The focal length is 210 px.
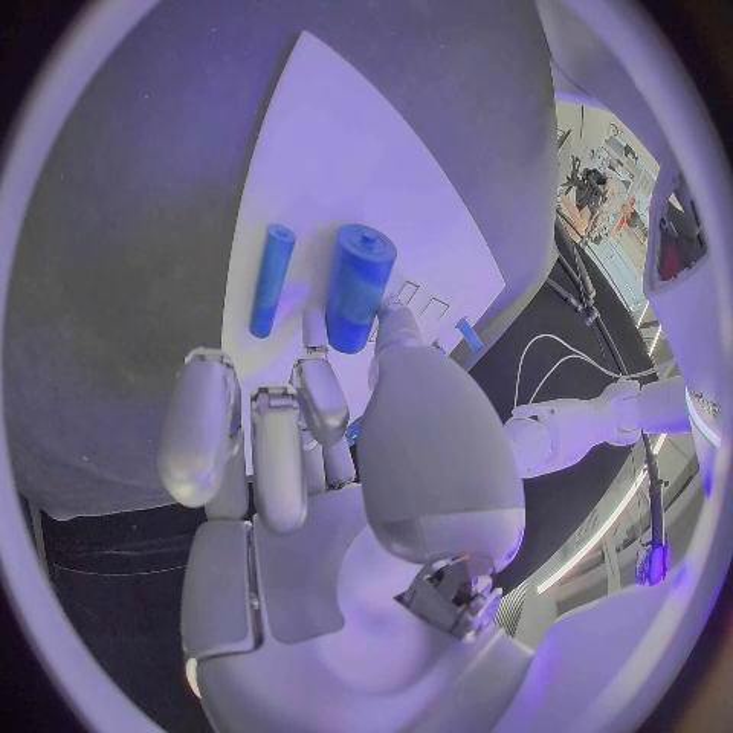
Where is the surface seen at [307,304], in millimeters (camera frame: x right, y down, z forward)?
(-33, -31, 126)

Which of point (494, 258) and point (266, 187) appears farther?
point (494, 258)

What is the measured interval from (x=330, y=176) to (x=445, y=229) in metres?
0.099

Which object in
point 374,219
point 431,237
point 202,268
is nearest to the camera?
point 202,268

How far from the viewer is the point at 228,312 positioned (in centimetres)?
9.9

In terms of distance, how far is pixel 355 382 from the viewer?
0.243 metres

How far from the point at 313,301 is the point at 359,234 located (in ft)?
0.156

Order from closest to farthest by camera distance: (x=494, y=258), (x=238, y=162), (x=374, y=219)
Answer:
(x=238, y=162)
(x=374, y=219)
(x=494, y=258)

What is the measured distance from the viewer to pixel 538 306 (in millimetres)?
559

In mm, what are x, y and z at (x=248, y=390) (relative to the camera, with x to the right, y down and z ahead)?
(-89, 16, 150)

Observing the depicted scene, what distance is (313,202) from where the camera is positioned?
8.4cm

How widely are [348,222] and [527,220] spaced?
0.261 metres

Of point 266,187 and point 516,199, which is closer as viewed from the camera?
point 266,187

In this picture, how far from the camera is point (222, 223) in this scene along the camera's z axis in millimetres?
72

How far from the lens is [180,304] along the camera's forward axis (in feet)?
0.273

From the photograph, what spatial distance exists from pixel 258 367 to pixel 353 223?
0.102 m

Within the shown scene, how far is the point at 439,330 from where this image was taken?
255 millimetres

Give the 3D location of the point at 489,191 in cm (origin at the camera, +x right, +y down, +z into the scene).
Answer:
(11.0, -11.8, 13.0)

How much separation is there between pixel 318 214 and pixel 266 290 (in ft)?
0.128

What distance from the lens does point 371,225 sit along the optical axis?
10.7 cm

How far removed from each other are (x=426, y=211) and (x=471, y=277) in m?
0.121

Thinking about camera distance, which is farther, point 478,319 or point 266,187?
point 478,319

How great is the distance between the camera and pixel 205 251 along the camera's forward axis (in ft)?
0.247
